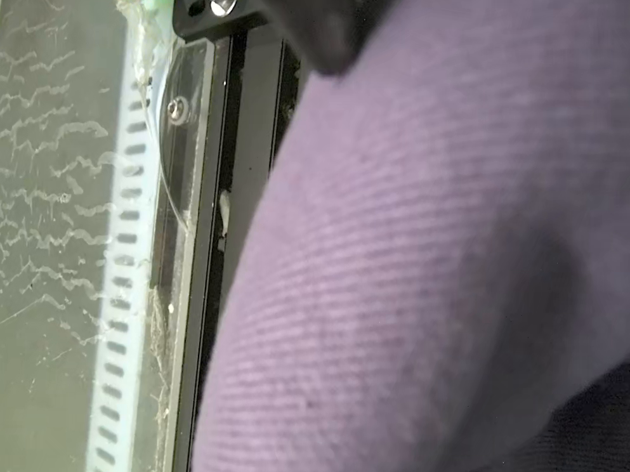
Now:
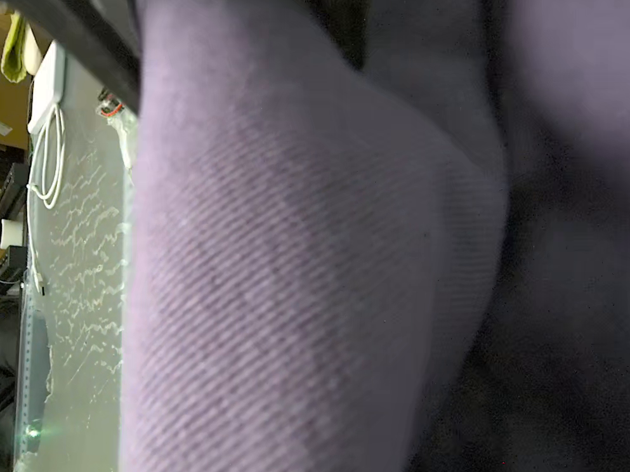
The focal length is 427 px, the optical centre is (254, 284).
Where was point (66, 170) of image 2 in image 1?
[3, 32]
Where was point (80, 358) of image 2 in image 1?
[19, 301]
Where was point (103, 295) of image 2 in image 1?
[69, 238]
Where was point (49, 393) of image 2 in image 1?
out of view
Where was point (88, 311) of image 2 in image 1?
[38, 246]
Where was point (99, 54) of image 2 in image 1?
moved
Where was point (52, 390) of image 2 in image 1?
out of view
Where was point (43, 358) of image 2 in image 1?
out of view
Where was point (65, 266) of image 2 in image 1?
out of view
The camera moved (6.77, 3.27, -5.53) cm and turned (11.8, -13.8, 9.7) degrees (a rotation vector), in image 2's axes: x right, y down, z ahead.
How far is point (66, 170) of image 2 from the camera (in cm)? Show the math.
In image 1: (3, 32)
Lens distortion: small, but non-square pixels can throw off triangulation
Depth ≈ 42.9 cm
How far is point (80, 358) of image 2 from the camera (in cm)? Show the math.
In image 1: (19, 301)
Lens distortion: small
Without the rotation = (19, 301) rotated by (-11.8, 13.8, -9.7) degrees = (146, 414)
Parallax in x = 146 − 80 = 66 px
Pixels from centre = 146 − 254 = -108 px
Depth = (focal length × move right − pixels from centre × move ahead) ÷ parallax = (427 × 6.77 − (-108) × (-5.53)) ÷ 66 = (2890.79 − 597.24) ÷ 66 = 2293.55 ÷ 66 = 34.8 cm
